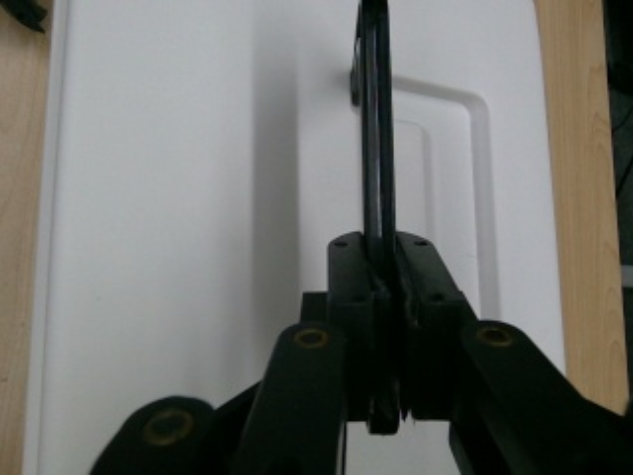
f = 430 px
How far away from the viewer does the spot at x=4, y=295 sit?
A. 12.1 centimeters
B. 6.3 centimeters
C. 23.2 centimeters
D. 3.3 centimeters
C. 23.2 centimeters

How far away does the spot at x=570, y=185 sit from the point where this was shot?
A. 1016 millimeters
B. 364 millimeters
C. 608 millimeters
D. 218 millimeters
B. 364 millimeters

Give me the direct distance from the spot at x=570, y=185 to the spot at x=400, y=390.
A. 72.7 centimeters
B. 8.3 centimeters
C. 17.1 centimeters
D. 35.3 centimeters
D. 35.3 centimeters

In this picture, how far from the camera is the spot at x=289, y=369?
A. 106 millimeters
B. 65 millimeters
B. 65 millimeters

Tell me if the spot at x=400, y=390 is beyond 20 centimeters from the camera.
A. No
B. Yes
A. No

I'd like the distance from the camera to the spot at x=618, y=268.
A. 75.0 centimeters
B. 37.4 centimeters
B. 37.4 centimeters

